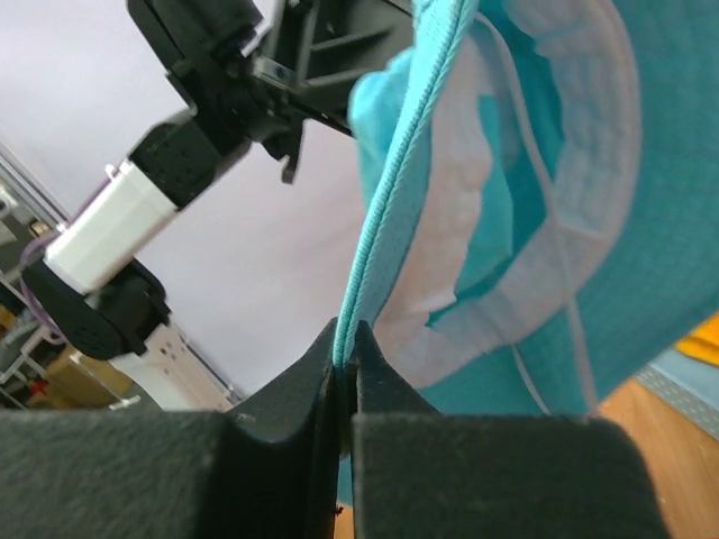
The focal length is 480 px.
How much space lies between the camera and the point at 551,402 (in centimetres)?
20.1

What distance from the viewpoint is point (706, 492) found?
0.414 m

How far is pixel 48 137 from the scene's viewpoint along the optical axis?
788 mm

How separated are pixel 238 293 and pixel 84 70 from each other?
0.430 m

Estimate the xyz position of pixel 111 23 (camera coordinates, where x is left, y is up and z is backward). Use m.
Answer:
(0.344, 0.343, -0.671)

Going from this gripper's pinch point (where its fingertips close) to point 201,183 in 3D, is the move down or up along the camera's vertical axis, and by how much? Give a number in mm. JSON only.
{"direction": "up", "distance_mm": 83}

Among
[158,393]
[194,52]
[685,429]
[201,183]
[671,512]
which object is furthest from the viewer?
[158,393]

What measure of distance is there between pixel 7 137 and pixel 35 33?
198mm

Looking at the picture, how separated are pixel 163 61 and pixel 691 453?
558mm

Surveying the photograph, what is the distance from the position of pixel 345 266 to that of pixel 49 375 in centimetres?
355.7

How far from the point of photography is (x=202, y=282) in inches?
35.59

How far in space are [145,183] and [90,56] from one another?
0.469 metres

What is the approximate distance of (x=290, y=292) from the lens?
88.5 cm

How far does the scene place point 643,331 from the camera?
0.194 m

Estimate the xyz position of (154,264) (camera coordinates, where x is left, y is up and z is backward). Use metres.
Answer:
(0.381, 0.010, -0.905)

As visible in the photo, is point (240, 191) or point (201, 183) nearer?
point (201, 183)

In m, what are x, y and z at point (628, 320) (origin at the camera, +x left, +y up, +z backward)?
(-0.110, -0.021, -0.194)

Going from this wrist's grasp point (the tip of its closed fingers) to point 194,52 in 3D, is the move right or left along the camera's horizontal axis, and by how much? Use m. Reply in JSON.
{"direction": "left", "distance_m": 0.104}

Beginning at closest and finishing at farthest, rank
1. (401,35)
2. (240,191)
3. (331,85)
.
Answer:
(401,35)
(331,85)
(240,191)

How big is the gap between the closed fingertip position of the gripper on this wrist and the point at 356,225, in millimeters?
640

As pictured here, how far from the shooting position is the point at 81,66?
714 mm

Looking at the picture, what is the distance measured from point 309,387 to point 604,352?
0.157 meters

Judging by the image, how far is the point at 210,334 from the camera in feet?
3.179

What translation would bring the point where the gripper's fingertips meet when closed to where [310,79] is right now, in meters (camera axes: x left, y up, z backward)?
(0.021, 0.113, -0.090)

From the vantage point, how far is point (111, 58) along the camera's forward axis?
698 millimetres

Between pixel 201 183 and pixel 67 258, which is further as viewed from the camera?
pixel 67 258

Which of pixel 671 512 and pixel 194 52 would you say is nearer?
pixel 194 52
